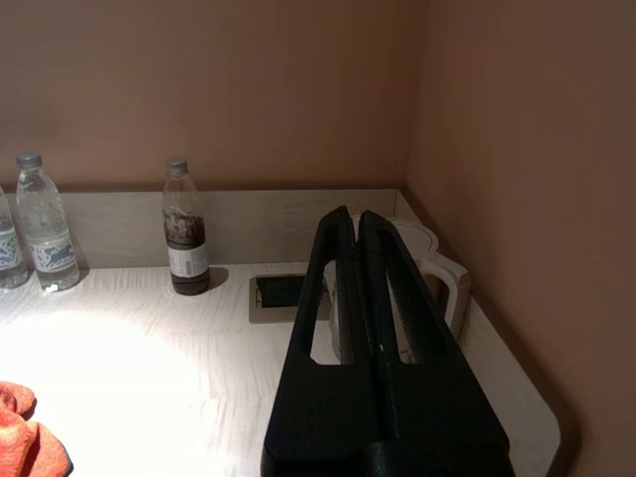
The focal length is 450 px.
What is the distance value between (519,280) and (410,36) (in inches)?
17.10

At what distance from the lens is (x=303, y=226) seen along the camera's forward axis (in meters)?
0.840

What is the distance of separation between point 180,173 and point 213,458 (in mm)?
400

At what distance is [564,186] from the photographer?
0.406 meters

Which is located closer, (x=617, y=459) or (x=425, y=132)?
(x=617, y=459)

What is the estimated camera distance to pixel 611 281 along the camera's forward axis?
35.4cm

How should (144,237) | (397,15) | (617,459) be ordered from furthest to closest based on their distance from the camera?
(144,237), (397,15), (617,459)

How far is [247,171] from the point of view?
2.615 ft

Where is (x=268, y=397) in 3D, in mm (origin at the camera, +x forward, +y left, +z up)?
(588, 64, -206)

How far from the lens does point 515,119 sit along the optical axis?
1.566 feet

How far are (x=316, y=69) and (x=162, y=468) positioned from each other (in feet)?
1.941

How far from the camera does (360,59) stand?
0.721 m

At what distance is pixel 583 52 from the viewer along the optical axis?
379mm

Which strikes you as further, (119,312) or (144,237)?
(144,237)

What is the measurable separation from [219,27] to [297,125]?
187 millimetres

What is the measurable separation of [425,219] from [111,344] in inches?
20.03

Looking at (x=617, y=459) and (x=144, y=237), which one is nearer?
(x=617, y=459)

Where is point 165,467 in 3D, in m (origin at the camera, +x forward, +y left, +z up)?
(0.499, 0.169, -0.253)

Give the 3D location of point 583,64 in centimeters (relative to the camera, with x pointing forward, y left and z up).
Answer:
(37.9, -22.3, 14.6)

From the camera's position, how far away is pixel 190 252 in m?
0.735

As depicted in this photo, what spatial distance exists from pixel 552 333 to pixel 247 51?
57.1 centimetres

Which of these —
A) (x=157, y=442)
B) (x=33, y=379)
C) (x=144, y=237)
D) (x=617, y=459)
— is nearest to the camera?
(x=617, y=459)

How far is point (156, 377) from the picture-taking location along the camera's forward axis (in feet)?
2.008
